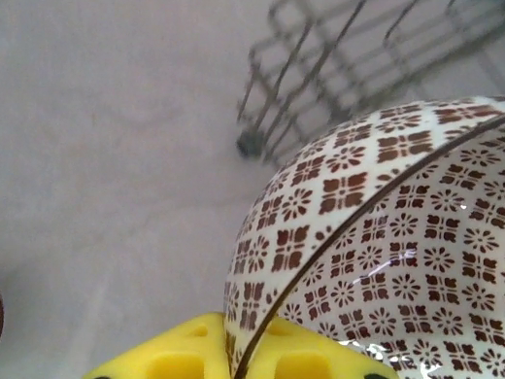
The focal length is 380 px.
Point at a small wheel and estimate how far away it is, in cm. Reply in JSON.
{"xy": [251, 142], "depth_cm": 44.5}
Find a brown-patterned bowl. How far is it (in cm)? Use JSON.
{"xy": [397, 241], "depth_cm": 14.1}
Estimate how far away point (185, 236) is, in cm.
42.5
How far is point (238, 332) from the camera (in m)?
0.070
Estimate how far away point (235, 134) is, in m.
0.463
